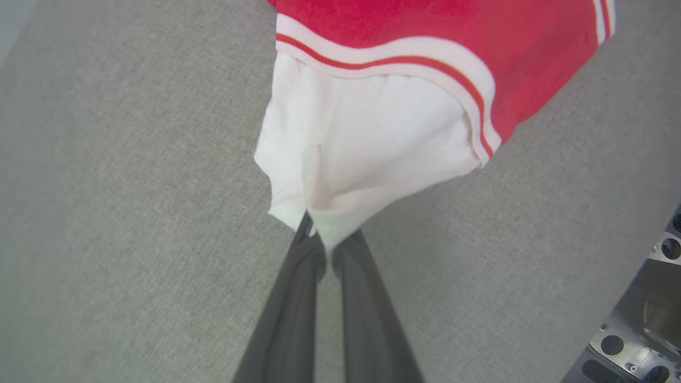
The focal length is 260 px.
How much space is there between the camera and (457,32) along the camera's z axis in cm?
12.5

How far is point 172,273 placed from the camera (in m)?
0.151

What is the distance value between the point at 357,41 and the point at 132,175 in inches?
6.25

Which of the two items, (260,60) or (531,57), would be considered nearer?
(531,57)

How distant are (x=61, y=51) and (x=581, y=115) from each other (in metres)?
0.354

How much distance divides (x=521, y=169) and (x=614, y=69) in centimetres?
8.0

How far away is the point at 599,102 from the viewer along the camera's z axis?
13.6 centimetres

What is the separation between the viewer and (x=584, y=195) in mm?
136

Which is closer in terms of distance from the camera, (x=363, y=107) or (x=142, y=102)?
(x=363, y=107)

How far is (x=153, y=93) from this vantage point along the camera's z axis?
0.530 feet

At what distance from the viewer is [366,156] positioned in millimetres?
124

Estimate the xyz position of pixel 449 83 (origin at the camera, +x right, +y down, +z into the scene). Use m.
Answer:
(0.054, -0.049, 0.125)

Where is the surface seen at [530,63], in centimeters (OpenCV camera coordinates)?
(9.6, -6.0, 12.5)

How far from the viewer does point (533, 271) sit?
0.453ft

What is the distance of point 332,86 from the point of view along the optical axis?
14.1 cm

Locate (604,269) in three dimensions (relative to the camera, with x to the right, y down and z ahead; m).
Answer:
(0.146, 0.048, 0.134)

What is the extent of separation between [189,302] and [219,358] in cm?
3.6

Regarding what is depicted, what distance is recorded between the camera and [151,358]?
5.94 inches

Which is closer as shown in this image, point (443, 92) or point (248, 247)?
point (443, 92)

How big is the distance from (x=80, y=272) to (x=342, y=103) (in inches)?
7.89

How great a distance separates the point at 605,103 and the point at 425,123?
0.355ft
